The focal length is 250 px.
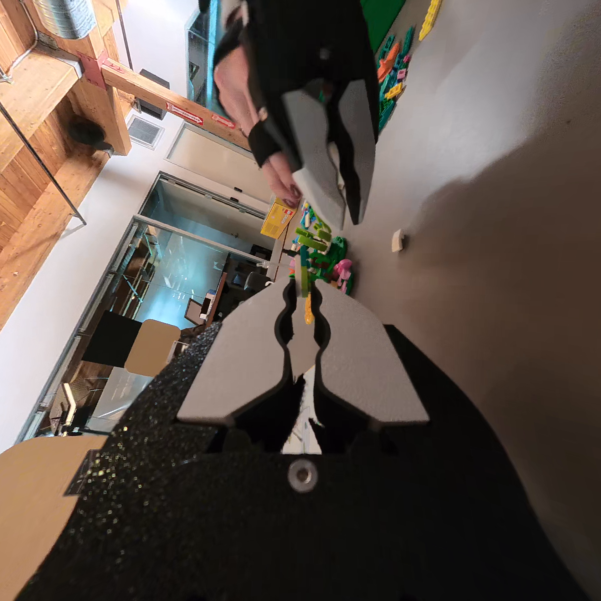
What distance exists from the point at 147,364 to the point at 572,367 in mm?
1850

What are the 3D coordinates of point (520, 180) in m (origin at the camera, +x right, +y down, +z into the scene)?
(0.104, -0.057, 0.119)

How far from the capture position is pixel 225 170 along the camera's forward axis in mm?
4770

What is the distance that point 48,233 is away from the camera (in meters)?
3.348

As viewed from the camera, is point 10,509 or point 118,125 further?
point 118,125

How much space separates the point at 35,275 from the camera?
321.8 cm

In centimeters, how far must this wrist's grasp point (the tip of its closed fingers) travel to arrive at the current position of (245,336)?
6.2

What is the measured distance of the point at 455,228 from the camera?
147 mm

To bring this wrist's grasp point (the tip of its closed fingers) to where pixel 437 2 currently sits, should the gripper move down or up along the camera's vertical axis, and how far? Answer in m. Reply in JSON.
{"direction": "up", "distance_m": 0.286}

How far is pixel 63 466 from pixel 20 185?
14.322 feet

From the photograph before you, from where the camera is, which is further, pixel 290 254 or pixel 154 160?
pixel 154 160

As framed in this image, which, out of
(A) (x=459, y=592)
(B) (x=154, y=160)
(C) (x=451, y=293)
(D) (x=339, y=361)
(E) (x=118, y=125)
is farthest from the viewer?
(B) (x=154, y=160)

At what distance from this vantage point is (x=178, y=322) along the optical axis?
3.786m

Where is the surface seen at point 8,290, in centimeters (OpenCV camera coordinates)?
(-352.6, -12.7, 304.6)

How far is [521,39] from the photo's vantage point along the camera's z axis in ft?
0.471

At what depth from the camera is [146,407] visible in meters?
0.066

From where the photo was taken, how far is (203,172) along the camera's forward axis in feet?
15.068

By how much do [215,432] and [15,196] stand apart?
15.538 feet

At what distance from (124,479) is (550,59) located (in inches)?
9.18

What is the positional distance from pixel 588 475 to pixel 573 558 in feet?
0.075

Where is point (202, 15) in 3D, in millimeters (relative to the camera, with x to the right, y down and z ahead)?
(-1612, -4708, 4170)

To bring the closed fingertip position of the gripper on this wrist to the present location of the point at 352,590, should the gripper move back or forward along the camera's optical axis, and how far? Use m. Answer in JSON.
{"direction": "back", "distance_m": 0.107}

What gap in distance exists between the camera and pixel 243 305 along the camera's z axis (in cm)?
10.5

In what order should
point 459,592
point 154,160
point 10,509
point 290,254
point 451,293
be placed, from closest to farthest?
point 459,592 → point 451,293 → point 290,254 → point 10,509 → point 154,160

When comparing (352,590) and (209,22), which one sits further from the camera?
(209,22)

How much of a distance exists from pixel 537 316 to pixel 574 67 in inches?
4.52

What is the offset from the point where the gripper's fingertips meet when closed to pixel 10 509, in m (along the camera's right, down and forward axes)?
(-0.421, 0.312, 0.222)
